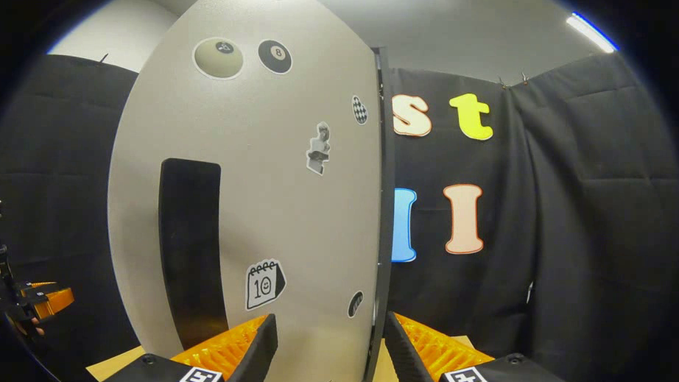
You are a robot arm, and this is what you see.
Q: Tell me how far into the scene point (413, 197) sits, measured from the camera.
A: Roughly 0.829 m from the viewpoint.
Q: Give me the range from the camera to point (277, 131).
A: About 0.190 m.
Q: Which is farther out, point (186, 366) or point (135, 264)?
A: Point (135, 264) is further.
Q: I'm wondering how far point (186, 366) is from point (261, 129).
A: I get 0.176 m.
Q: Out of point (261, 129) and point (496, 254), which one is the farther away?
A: Probably point (496, 254).
